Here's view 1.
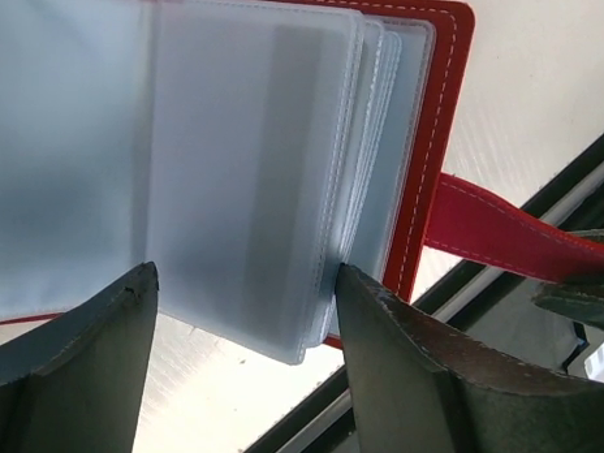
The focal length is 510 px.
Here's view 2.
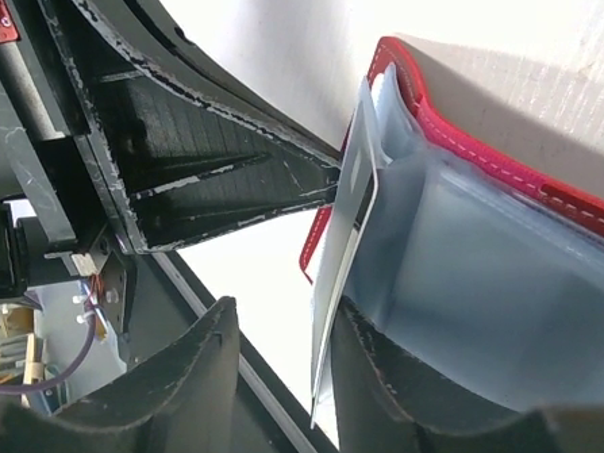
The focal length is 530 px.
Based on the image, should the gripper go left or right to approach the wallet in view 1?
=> left
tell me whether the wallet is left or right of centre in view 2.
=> right
